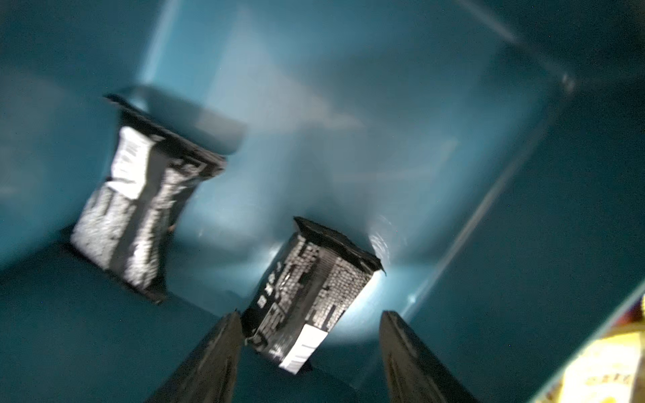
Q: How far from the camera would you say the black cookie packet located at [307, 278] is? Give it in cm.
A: 11.2 cm.
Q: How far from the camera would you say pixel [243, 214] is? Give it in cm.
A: 12.2 cm.
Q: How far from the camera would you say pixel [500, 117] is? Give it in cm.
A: 11.2 cm.
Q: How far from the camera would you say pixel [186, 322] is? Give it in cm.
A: 12.1 cm.
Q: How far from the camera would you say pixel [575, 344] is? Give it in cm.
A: 7.0 cm.
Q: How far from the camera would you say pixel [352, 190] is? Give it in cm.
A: 12.0 cm.
